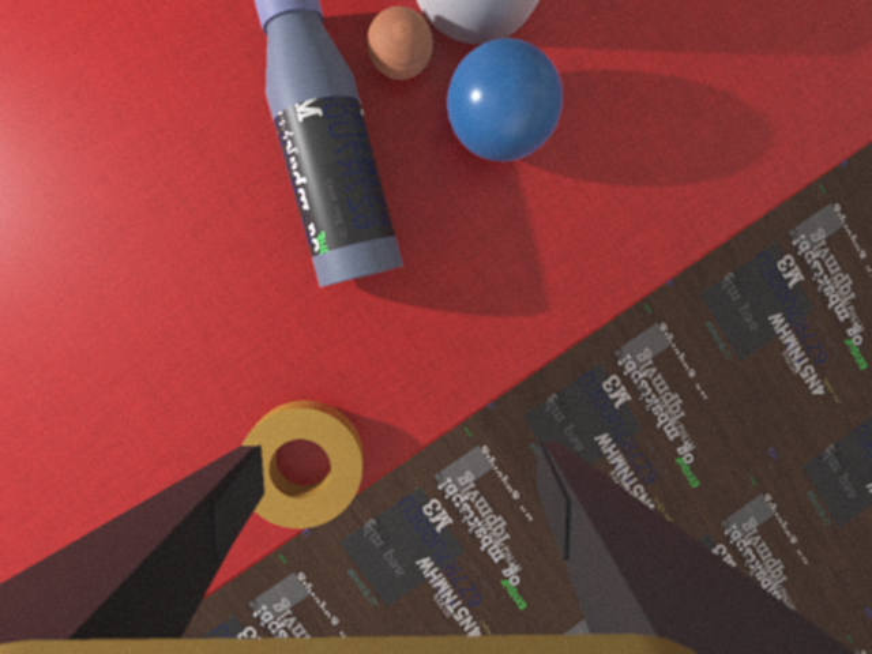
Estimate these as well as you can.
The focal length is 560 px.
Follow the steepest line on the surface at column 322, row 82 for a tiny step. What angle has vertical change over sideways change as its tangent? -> 17°
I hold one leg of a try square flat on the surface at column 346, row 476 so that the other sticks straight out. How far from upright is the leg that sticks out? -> 0°
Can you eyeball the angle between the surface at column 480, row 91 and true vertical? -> 54°
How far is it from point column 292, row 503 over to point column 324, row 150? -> 17.9 cm
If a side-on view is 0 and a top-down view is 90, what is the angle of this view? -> 83°
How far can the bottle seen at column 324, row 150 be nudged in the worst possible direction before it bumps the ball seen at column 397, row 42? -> 1.3 cm
